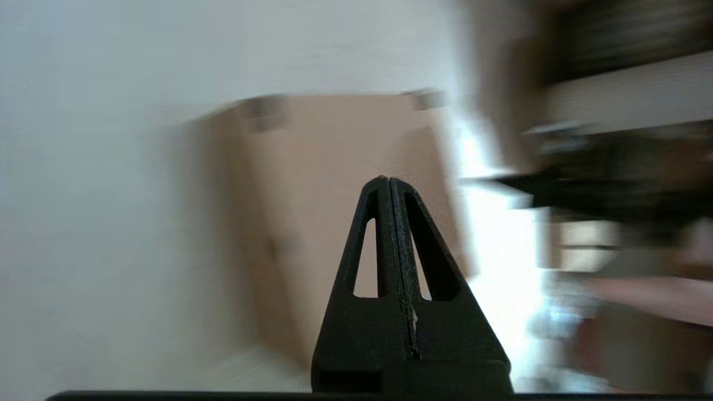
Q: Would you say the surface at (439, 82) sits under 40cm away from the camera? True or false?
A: false
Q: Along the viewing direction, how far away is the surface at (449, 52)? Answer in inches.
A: 27.3in
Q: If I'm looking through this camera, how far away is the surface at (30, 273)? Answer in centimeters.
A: 24.0cm
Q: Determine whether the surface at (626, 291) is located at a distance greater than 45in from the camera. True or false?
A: false
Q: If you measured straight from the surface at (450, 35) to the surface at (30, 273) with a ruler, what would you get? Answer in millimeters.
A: 731mm
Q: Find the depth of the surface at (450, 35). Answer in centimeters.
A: 71.3cm
